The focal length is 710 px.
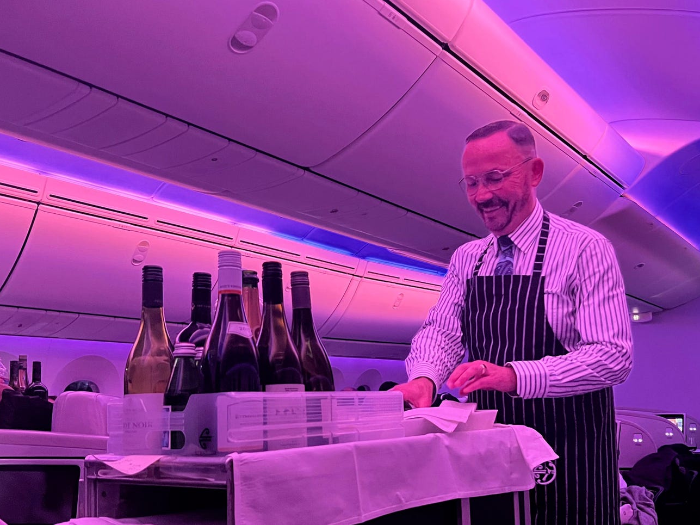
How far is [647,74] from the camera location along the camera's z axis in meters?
6.00

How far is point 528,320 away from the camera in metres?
1.90

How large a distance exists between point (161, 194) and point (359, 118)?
3603 millimetres

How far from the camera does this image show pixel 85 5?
282 centimetres

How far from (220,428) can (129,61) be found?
2603 millimetres

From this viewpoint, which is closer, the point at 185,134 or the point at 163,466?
the point at 163,466

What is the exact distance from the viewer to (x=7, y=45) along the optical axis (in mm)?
3032

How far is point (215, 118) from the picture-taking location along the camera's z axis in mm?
3896

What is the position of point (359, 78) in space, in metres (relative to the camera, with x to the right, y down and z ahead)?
(0.05, -0.95, 3.69)

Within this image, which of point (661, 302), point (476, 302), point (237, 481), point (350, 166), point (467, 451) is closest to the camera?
point (237, 481)

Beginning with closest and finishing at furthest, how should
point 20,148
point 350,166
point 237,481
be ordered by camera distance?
point 237,481, point 350,166, point 20,148

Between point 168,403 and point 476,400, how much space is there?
1.09 m

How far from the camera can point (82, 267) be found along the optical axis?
694 centimetres

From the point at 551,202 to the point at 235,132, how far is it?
10.4 ft

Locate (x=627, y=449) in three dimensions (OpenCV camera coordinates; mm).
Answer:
(2581, 1737, 6639)

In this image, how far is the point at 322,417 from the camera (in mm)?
1200

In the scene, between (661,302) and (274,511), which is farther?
(661,302)

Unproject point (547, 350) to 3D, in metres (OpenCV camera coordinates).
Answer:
(0.53, 0.23, 1.91)

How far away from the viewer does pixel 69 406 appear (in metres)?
4.27

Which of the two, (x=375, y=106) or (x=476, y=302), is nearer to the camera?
(x=476, y=302)

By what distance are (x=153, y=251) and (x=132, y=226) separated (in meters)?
0.49

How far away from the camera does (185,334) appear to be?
4.68 feet

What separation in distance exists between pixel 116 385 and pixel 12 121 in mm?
6816
